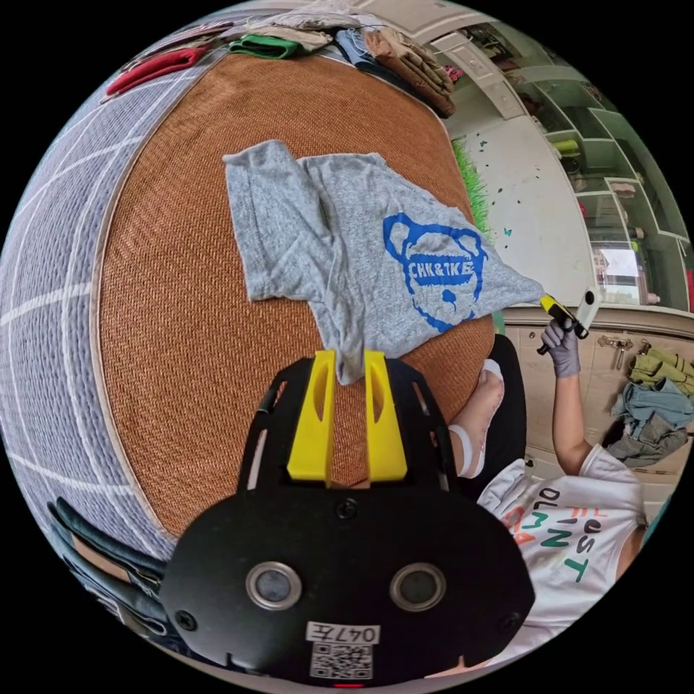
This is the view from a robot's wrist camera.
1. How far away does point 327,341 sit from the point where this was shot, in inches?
It's 13.4 inches away.
